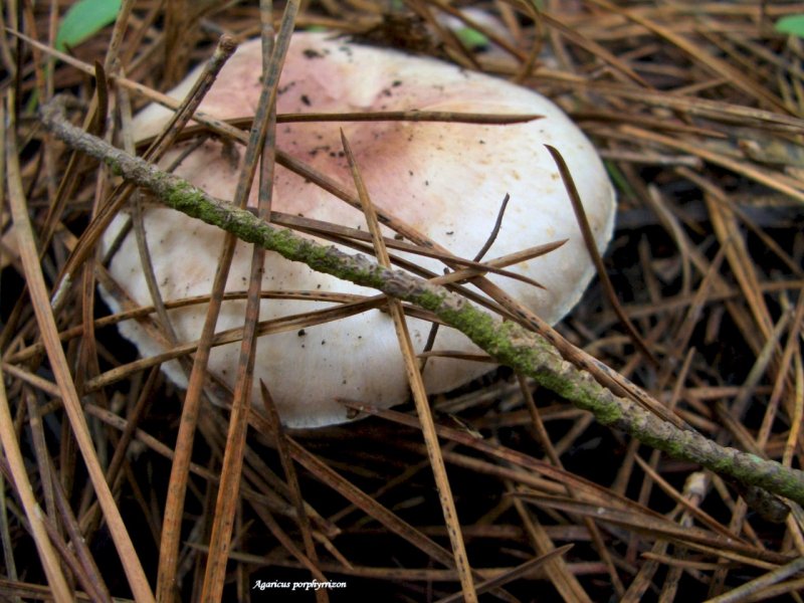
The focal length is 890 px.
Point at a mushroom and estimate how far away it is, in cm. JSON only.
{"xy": [400, 186], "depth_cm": 13.0}
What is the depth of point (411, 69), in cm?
15.2
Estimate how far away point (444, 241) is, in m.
0.127
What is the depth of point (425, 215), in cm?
12.8
